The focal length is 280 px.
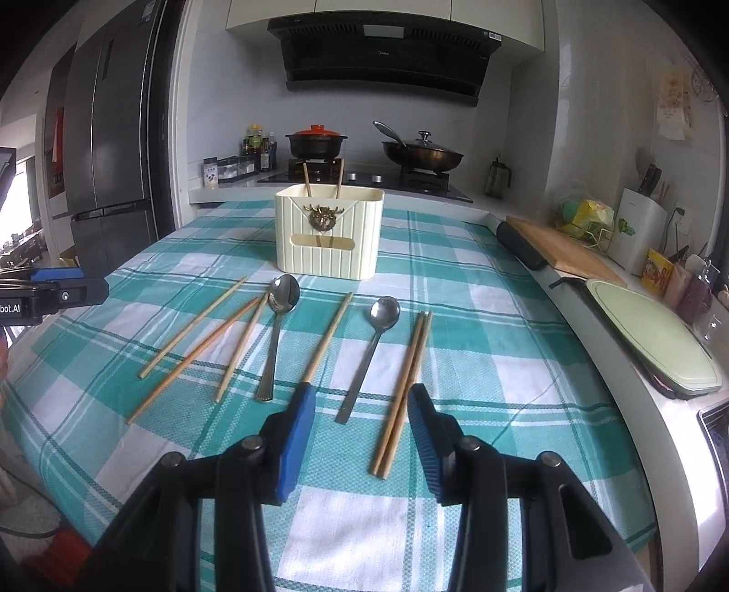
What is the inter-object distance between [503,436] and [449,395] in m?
0.069

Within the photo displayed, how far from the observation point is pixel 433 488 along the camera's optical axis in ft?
0.228

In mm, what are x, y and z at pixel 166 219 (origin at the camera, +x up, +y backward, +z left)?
(354, -810, 712)

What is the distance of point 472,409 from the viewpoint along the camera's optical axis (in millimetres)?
243

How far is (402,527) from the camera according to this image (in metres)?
0.150

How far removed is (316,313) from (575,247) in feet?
2.045

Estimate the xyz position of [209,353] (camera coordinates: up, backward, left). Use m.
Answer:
(-0.043, -0.275, 0.166)

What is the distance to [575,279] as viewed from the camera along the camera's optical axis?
363 millimetres

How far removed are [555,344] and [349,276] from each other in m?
0.329

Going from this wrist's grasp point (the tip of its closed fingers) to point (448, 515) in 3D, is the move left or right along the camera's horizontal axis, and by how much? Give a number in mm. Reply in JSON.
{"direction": "right", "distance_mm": 63}

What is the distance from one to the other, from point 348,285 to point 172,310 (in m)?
0.266

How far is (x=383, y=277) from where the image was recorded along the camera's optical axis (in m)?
0.448

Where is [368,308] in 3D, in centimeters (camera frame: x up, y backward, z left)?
(0.9, -37.2, -1.1)

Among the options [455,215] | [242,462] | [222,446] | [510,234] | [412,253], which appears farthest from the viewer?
[455,215]

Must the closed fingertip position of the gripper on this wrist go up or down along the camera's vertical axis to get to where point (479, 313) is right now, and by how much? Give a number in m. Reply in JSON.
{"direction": "up", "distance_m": 0.039}

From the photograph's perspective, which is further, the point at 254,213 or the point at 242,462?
the point at 254,213

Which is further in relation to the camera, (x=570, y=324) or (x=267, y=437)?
(x=570, y=324)

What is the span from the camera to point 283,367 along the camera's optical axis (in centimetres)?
27.4

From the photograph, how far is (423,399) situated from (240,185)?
101.0cm

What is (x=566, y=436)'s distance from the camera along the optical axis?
20.7 centimetres

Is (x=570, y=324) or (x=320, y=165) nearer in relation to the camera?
(x=570, y=324)

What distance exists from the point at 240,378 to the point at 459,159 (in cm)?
103.3

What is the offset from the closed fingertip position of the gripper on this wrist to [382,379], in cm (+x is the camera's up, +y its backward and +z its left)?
(-2.7, -14.1, -2.1)

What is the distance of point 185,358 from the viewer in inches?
10.43

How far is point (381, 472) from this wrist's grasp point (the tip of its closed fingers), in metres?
0.101

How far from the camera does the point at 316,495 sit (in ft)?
0.553

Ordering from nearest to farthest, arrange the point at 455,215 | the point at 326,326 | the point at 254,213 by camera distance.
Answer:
1. the point at 326,326
2. the point at 254,213
3. the point at 455,215
